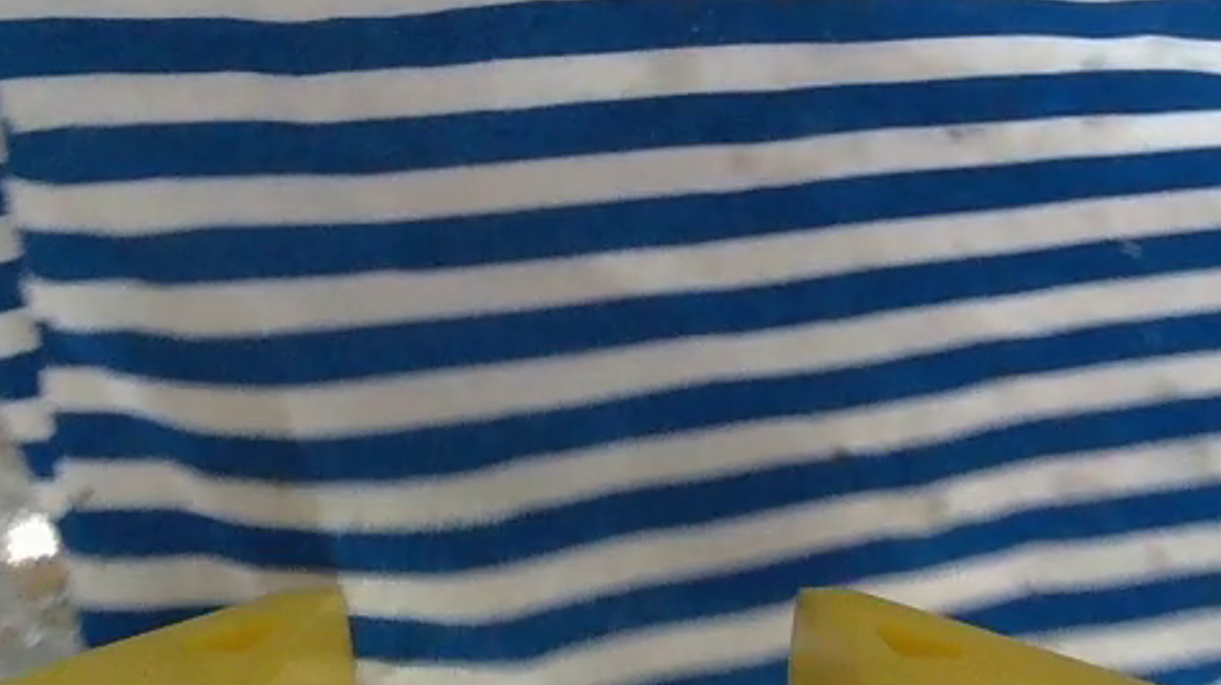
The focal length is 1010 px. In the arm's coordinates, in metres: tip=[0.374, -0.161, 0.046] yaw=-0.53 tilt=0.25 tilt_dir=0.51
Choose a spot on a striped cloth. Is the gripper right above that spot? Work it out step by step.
Striped cloth: pixel (637, 142)
Spot straight below the gripper: (555, 578)
Gap right in the picture ≈ 0.010 m
Gap up in the picture ≈ 0.045 m
Picture right, in the arm's axes = (cos(yaw), sin(yaw)) = (cos(-0.53), sin(-0.53)) = (0.863, -0.506)
Picture up, in the arm's axes = (-sin(yaw), cos(yaw)) = (0.506, 0.863)
Move = gap right × picture right + gap up × picture up = 0.010 × (0.863, -0.506) + 0.045 × (0.506, 0.863) = (0.031, 0.034) m
Goal = tip + move = (0.374, -0.161) + (0.031, 0.034) = (0.405, -0.127) m
Length of the move = √(0.031² + 0.034²) = 0.046 m
Lined up (within 0.02 m)? 0.046 ≥ 0.02, so no
